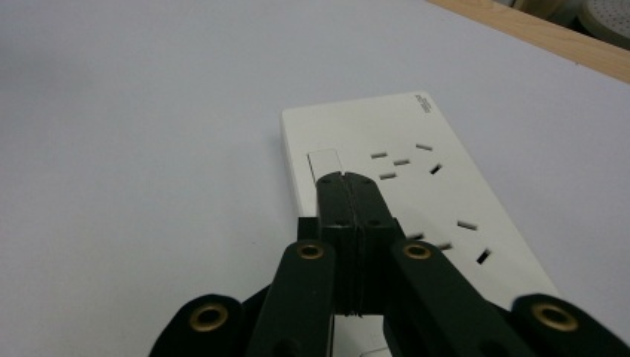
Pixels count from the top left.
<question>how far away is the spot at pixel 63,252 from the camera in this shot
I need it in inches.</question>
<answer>5.9in.</answer>
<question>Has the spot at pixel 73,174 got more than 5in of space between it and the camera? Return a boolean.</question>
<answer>True</answer>
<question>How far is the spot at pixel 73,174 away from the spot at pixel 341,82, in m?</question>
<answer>0.172m.</answer>
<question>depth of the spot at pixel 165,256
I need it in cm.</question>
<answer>14.8cm.</answer>
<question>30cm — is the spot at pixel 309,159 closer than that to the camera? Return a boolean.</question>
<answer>True</answer>
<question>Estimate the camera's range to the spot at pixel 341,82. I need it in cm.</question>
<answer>22.6cm.</answer>
